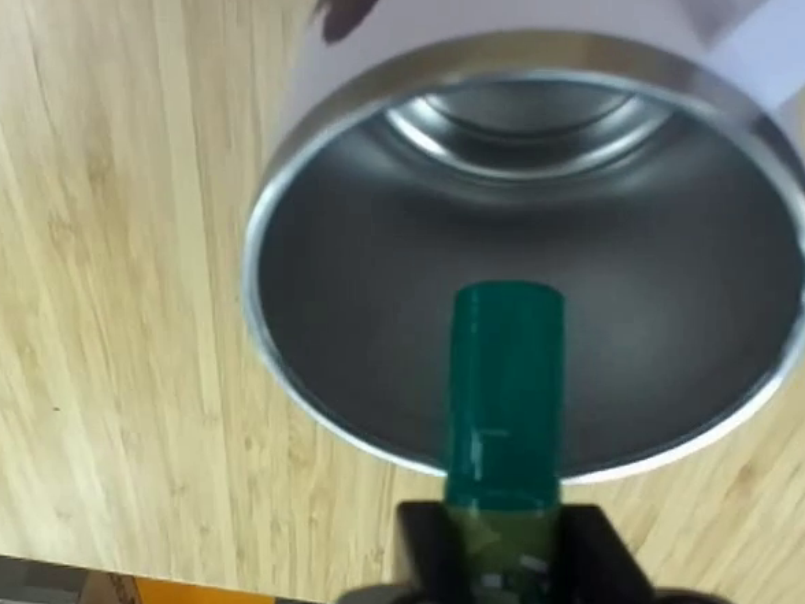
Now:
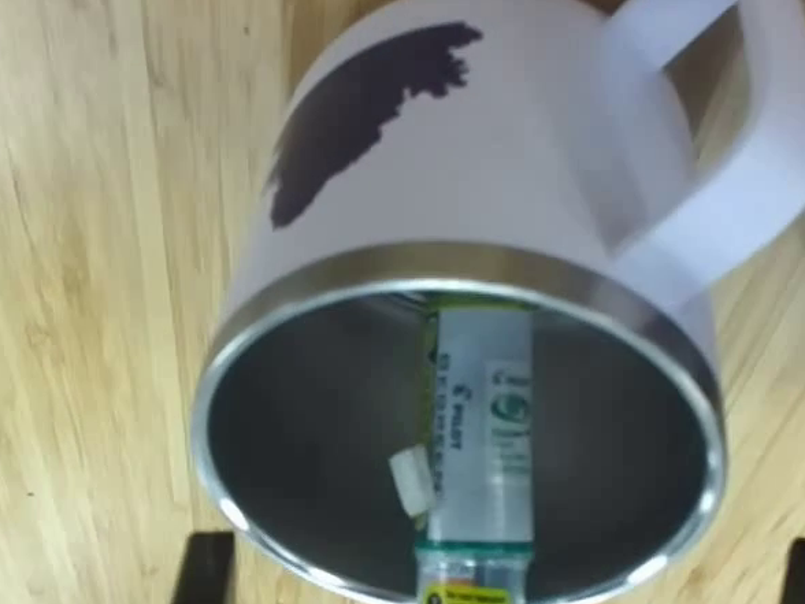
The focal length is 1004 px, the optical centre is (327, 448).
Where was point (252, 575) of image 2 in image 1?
[285, 488]
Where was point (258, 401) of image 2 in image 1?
[309, 246]
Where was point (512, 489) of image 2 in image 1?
[581, 336]
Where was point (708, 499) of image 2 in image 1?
[800, 341]
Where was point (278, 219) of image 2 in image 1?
[331, 36]
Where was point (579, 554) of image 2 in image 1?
[642, 415]
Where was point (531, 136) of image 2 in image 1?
out of view
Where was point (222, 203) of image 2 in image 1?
[254, 71]
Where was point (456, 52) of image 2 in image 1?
out of view
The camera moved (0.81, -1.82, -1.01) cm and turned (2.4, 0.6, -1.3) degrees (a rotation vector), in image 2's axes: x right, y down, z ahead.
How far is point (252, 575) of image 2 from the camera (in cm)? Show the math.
In image 1: (285, 488)
Lens distortion: small
With the camera's turn undone = (285, 488) rotated by (-2.4, -0.6, 1.3) degrees = (273, 529)
Parallax in y = 529 - 575 = -46 px
Pixels from centre = 529 - 448 = 81 px
Depth = (focal length * move down - pixels from centre * move ahead) / parallax = (1004 * (-1.82) - 81 * (-1.01)) / (-46) = (-1827.28 - (-81.81)) / (-46) = -1745.47 / (-46) = 37.9 cm
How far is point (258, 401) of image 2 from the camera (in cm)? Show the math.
In image 1: (309, 246)
Lens distortion: small
With the camera's turn undone = (309, 246) rotated by (-2.4, -0.6, 1.3) degrees = (303, 289)
Parallax in y = 289 - 401 = -112 px
Pixels from centre = 289 - 448 = -159 px
Depth = (focal length * move down - pixels from centre * move ahead) / parallax = (1004 * (-1.82) - (-159) * (-1.01)) / (-112) = (-1827.28 - 160.59) / (-112) = -1987.87 / (-112) = 17.7 cm
